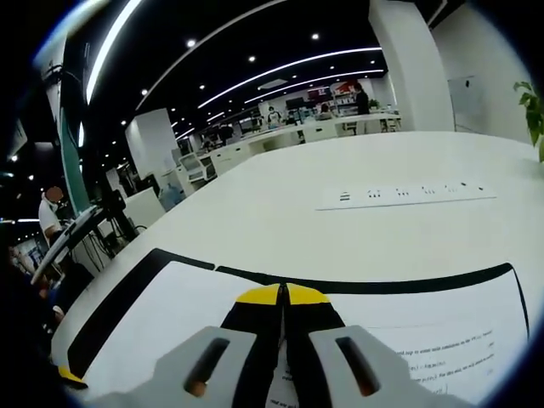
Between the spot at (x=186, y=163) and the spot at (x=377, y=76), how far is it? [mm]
Estimated: 6745 millimetres.
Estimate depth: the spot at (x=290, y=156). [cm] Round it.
Roughly 60 centimetres.
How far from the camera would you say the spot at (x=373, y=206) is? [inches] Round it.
It's 8 inches away.
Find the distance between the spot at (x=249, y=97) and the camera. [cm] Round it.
523 centimetres from the camera.
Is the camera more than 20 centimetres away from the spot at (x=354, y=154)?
Yes.
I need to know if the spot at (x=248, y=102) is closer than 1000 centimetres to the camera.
Yes.
